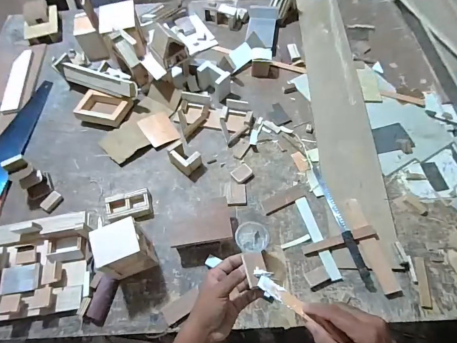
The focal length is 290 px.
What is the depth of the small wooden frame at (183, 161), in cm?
80.1
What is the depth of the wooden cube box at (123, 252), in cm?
64.7
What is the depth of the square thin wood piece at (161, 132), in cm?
87.8
